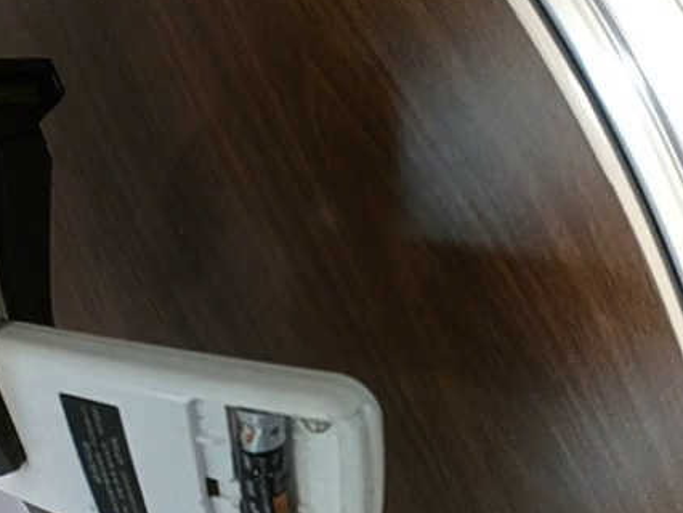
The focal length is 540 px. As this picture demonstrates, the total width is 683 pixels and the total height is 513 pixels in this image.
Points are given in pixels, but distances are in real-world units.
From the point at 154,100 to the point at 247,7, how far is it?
0.076 m

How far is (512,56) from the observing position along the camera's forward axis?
7.04 inches

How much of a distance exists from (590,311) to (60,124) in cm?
32.7

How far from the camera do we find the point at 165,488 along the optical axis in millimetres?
102

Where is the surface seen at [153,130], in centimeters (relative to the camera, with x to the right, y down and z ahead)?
(-10.1, -6.9, 27.5)

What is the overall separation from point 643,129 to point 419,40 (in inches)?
3.49

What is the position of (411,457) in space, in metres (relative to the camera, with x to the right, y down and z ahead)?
(0.032, 0.094, 0.238)

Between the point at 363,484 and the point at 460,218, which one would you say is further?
the point at 460,218

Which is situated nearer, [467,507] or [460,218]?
[460,218]

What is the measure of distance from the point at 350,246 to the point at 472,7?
0.359 feet

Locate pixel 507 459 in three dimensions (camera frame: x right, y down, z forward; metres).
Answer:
(0.072, 0.086, 0.213)

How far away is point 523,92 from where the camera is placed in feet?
0.590

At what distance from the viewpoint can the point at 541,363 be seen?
19.8cm

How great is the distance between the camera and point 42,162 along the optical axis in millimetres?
129

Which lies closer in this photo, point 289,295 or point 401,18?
point 401,18

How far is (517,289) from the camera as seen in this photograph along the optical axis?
197 millimetres

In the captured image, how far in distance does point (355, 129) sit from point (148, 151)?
0.128 metres

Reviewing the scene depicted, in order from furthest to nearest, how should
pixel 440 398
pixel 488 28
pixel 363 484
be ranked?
pixel 440 398 > pixel 488 28 > pixel 363 484

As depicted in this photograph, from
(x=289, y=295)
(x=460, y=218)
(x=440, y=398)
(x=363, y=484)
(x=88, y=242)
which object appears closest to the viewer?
(x=363, y=484)

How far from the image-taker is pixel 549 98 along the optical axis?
0.576ft

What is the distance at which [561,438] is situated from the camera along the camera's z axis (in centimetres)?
19.8

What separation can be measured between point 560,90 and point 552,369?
105 mm

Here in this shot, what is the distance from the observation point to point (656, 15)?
0.149m
